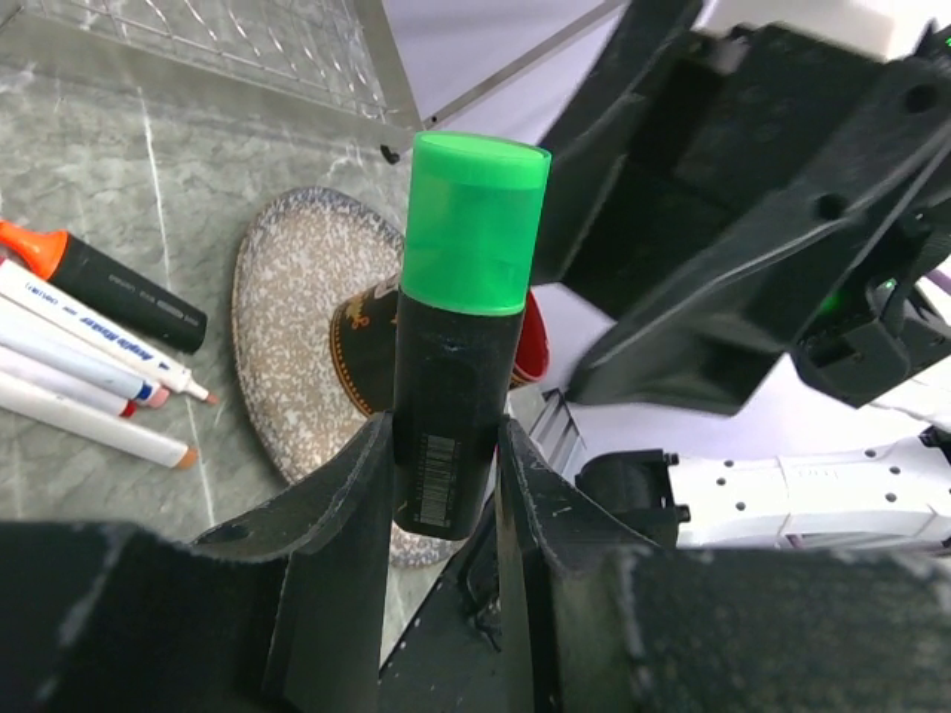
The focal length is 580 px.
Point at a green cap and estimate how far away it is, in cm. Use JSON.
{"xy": [477, 189], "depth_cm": 10.3}
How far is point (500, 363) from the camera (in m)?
0.12
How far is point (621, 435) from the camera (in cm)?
77.0
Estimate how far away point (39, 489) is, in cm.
21.8
